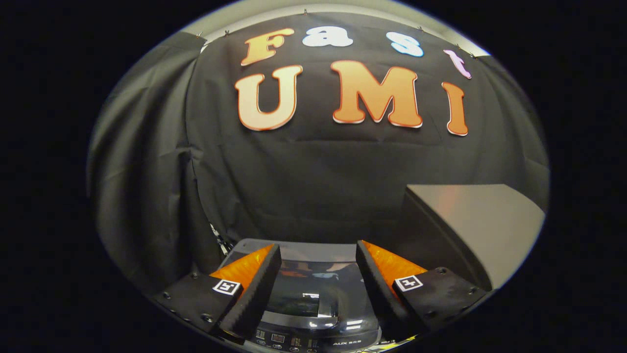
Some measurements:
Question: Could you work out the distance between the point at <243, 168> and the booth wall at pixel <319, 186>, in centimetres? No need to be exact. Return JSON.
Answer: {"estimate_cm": 34}

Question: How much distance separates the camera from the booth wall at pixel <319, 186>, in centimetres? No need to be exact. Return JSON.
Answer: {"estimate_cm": 62}

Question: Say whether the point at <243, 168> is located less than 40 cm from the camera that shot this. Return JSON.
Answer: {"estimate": false}

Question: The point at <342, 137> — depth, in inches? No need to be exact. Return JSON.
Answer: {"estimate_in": 22}

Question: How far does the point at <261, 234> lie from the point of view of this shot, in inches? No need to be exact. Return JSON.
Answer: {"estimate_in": 29}

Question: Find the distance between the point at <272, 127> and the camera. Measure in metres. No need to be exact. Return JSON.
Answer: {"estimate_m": 0.58}

